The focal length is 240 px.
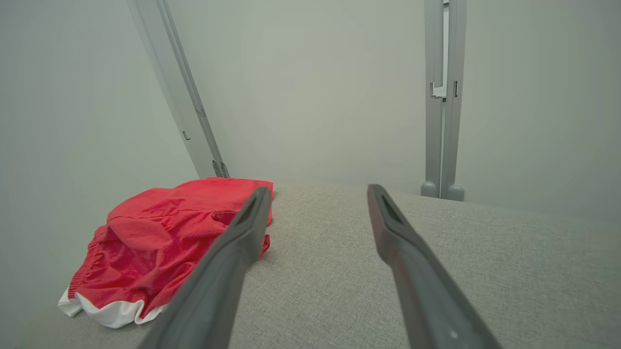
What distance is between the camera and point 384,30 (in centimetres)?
57.7

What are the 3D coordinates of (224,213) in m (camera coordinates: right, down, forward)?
(-0.124, 0.057, 0.348)

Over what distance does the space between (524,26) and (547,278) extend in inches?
18.43

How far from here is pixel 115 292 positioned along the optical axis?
0.280 meters

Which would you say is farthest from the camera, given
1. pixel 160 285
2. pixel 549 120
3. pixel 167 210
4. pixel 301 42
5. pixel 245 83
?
pixel 245 83

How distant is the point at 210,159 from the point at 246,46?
649mm

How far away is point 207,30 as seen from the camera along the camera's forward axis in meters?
0.919

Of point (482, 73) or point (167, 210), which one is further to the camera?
point (482, 73)

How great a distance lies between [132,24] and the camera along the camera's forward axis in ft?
2.379

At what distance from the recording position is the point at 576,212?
500 millimetres

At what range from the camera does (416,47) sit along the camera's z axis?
552 mm

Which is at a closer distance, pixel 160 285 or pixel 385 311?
pixel 385 311

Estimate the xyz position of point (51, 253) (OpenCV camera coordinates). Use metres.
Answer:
(-0.714, 0.219, 0.631)

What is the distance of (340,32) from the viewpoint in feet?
2.096

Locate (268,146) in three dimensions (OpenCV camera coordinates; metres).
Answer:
(-0.174, -0.115, 1.003)

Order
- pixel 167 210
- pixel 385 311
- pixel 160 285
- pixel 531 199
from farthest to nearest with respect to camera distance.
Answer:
1. pixel 531 199
2. pixel 167 210
3. pixel 160 285
4. pixel 385 311

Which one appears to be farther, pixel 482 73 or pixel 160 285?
pixel 482 73

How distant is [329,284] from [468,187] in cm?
53.1

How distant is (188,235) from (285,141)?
2.173 feet

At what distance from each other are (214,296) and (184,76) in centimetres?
125.4

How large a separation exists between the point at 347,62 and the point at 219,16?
0.543 meters

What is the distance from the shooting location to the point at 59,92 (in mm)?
610

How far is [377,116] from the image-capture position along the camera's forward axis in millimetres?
678
